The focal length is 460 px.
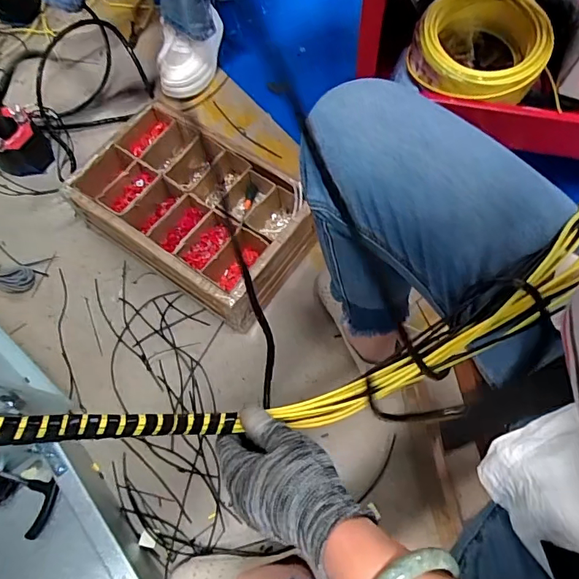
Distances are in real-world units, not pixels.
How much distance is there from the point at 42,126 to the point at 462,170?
88.3 cm

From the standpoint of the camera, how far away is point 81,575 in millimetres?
662

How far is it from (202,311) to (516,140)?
1.959 ft

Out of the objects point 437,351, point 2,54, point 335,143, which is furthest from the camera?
point 2,54

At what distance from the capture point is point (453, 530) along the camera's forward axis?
66.9 cm

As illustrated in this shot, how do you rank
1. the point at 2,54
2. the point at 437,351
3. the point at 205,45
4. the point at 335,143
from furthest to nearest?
the point at 2,54 > the point at 205,45 > the point at 335,143 > the point at 437,351

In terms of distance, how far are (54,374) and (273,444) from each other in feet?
1.930

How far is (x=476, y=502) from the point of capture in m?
0.682

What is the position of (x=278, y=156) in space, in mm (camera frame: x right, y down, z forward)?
(-23, -273, 947)

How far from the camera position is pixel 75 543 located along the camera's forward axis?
672mm

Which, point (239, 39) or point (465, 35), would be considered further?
point (239, 39)

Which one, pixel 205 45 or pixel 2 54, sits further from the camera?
pixel 2 54

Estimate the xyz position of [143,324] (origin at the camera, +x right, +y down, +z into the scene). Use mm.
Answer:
(-255, 61, 810)

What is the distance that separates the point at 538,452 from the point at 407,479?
0.424m

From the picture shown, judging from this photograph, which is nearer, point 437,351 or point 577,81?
point 437,351

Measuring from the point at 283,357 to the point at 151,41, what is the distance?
0.766 meters

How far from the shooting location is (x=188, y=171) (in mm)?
856

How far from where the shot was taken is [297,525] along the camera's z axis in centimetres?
31.2

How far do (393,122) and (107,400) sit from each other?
63.3cm

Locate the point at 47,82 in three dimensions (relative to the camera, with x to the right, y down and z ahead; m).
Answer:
(-0.545, -0.466, 1.041)

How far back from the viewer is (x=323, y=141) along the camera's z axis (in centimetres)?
42.3

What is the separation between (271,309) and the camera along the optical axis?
824mm

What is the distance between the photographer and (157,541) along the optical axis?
0.688m
